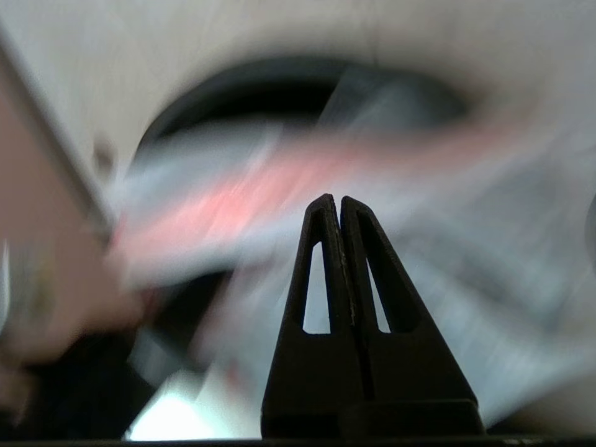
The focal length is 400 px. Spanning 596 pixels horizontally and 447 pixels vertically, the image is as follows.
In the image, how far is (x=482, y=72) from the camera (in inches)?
15.06

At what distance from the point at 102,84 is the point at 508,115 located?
1.932 feet

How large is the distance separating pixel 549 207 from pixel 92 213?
76.1cm

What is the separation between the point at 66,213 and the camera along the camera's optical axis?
743 millimetres

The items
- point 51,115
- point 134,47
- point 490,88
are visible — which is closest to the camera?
point 490,88

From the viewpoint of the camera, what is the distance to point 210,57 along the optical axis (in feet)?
1.691

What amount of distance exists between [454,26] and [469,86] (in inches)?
2.33

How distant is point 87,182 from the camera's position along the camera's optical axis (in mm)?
775

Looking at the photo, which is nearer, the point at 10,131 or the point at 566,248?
the point at 566,248

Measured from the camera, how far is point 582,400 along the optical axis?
48.3 centimetres

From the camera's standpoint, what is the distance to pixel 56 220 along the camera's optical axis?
72.9 cm

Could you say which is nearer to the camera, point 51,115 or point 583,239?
point 583,239

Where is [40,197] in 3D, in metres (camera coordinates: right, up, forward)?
(-0.457, 0.047, 0.712)

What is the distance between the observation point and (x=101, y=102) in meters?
0.663

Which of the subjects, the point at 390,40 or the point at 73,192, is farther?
the point at 73,192

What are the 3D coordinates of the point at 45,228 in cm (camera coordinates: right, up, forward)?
(-44.7, -0.8, 71.1)

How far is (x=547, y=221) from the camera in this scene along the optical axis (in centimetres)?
41.3

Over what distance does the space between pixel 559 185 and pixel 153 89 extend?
0.540 meters

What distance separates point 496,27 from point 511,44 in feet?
0.068

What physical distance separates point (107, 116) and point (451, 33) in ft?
1.810

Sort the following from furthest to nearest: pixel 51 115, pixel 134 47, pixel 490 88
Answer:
1. pixel 51 115
2. pixel 134 47
3. pixel 490 88

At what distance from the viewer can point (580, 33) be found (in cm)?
33.0

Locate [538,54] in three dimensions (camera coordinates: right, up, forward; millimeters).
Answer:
(218, 153, 353)
